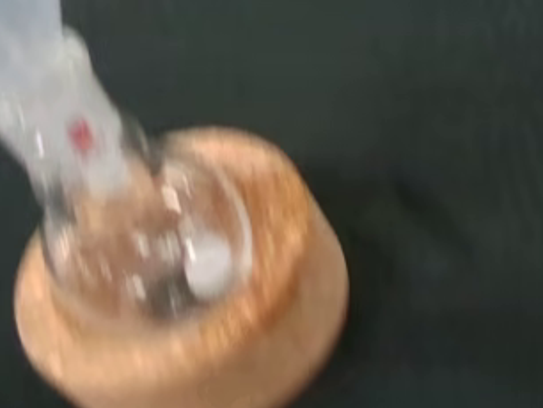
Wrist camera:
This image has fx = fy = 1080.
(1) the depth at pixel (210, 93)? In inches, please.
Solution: 13.6 inches
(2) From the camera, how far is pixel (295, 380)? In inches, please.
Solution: 10.3 inches
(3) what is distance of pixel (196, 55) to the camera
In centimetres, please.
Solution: 35.9 centimetres
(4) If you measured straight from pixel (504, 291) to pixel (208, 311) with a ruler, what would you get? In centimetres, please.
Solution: 7.2 centimetres
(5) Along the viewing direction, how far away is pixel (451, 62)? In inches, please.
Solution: 12.3 inches
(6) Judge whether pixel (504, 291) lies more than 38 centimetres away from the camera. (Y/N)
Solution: N
